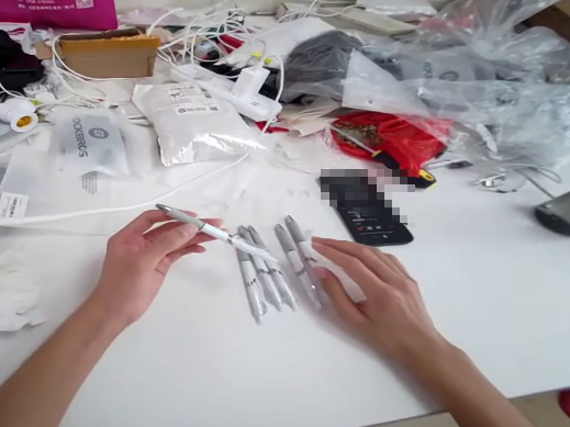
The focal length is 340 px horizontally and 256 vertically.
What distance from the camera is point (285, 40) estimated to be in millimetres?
726

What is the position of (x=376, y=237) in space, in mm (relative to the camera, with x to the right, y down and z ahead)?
(115, 43, 539)

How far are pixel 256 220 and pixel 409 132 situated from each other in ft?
1.064

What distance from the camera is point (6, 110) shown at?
1.382ft

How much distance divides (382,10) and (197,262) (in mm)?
1096

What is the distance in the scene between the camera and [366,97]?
25.68 inches

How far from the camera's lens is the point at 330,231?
0.531 m

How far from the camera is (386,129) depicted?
24.97 inches

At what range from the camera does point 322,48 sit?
651mm

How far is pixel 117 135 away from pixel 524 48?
0.756 metres

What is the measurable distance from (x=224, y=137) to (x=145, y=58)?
319mm

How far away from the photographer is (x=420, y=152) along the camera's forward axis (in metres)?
0.600

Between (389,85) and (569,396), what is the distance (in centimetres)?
163.6

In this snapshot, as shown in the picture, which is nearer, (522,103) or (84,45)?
(84,45)

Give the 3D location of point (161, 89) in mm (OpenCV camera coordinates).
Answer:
(-214, -295, 569)

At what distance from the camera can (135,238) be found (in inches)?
12.91

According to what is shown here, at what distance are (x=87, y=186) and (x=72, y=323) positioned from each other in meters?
0.251

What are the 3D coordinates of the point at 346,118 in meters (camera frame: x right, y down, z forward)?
(0.101, -0.227, 0.681)

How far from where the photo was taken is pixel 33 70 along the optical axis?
0.512 metres
